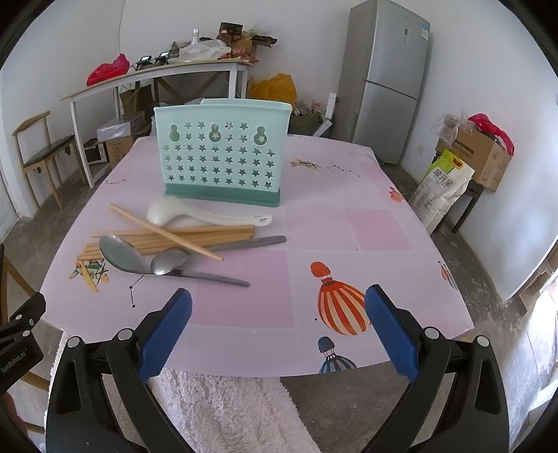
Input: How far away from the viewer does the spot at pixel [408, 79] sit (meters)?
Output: 1.24
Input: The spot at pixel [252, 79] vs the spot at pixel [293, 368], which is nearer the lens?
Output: spot at pixel [293, 368]
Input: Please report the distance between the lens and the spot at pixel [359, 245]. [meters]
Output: 0.27
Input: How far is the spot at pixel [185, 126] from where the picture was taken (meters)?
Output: 0.24
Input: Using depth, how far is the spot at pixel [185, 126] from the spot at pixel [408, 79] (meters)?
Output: 1.98
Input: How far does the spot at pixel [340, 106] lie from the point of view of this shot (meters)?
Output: 1.77
